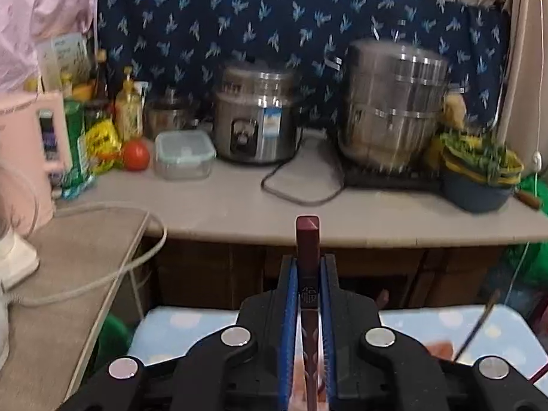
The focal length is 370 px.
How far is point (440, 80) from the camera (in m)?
0.876
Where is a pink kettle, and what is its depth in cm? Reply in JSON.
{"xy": [36, 152], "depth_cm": 54.3}
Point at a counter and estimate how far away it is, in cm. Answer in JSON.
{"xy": [367, 224], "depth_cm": 79.9}
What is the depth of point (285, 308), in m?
0.089
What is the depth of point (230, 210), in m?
0.791
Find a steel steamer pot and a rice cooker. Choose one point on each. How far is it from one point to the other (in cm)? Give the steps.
Steel steamer pot: pixel (394, 110), depth: about 87.4 cm
Rice cooker: pixel (255, 122), depth: about 93.1 cm
Difference across the image: about 34.7 cm
Depth difference = 93.1 - 87.4 = 5.7 cm
Straight-line distance = sqrt(difference across the image^2 + depth difference^2) = sqrt(34.7^2 + 5.7^2) = 35.2 cm
